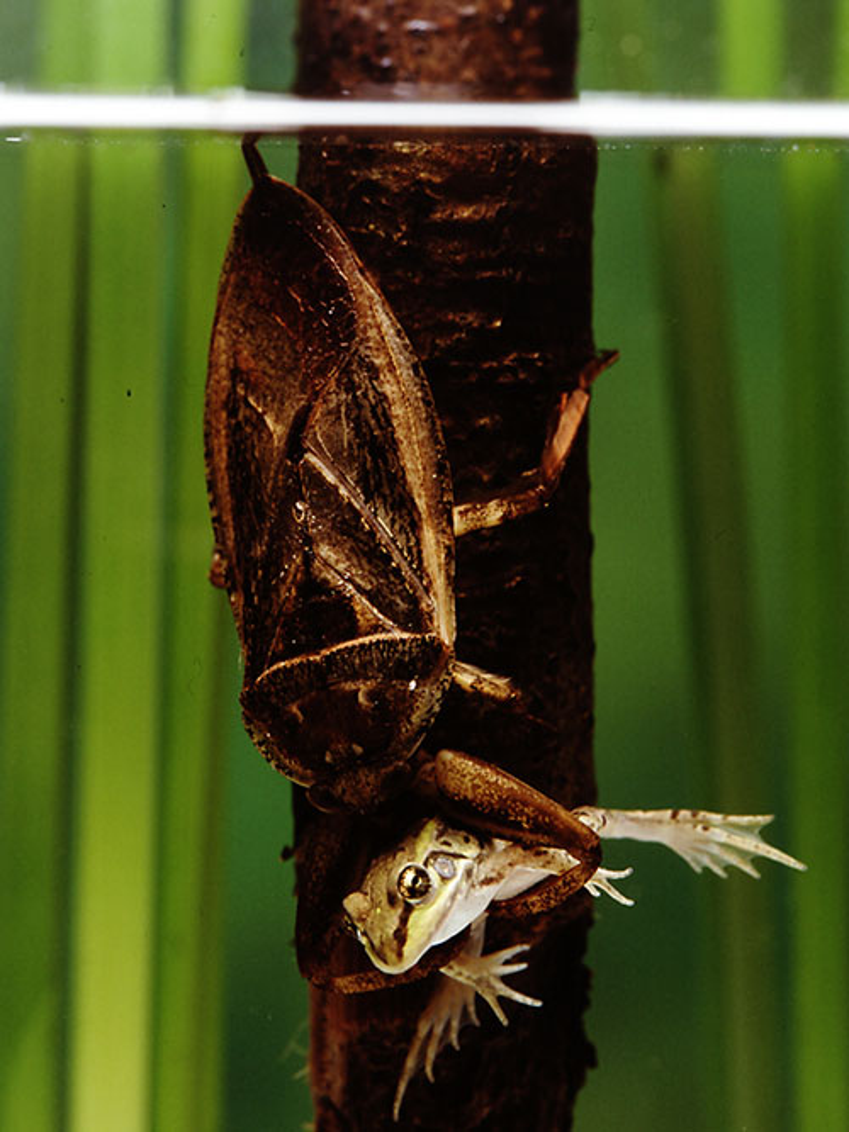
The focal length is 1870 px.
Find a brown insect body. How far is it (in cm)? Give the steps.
Location: (328, 506)
Edges: (287, 185), (364, 806)
Size in pixels = √((364 − 287)² + (806 − 185)²) = 626 px
True size ≈ 5.6 cm
Depth = focal length × true size ÷ size in pixels = 1870 × 5.6 ÷ 626 = 16.7 cm
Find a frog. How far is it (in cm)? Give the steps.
Location: (506, 874)
Edges: (371, 956), (771, 817)
Size in pixels = √((771 − 371)² + (956 − 817)²) = 423 px
True size ≈ 3.8 cm
Depth = focal length × true size ÷ size in pixels = 1870 × 3.8 ÷ 423 = 16.8 cm
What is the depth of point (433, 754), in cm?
17.0
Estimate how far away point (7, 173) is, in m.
0.198
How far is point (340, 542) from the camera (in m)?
0.167
